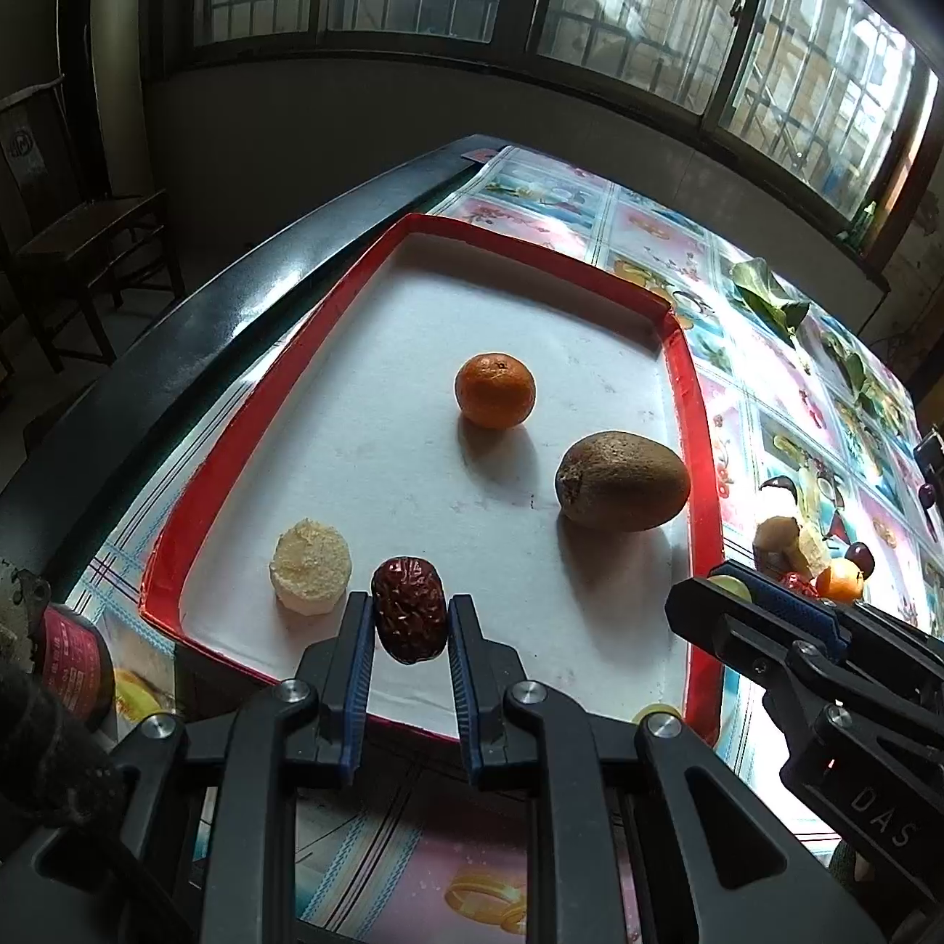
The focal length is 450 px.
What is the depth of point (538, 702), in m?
0.075
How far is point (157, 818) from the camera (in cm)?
4.5
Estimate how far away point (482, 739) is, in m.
0.070
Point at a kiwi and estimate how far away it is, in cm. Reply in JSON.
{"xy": [623, 480], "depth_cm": 15.0}
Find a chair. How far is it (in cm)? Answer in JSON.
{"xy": [75, 240], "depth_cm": 76.9}
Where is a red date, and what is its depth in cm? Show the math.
Pixel: (409, 608)
Edges: (404, 556), (416, 663)
Apparent span = sqrt((416 - 404)**2 + (663 - 556)**2) = 108 px
Real span ~ 2.9 cm
Distance = focal length * real span / apparent span = 450 * 2.9 / 108 = 12.1 cm
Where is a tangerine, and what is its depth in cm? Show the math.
Pixel: (494, 389)
Edges: (454, 391), (535, 391)
Apparent span = 535 - 454 = 81 px
Real span ~ 3.5 cm
Distance = focal length * real span / apparent span = 450 * 3.5 / 81 = 19.4 cm
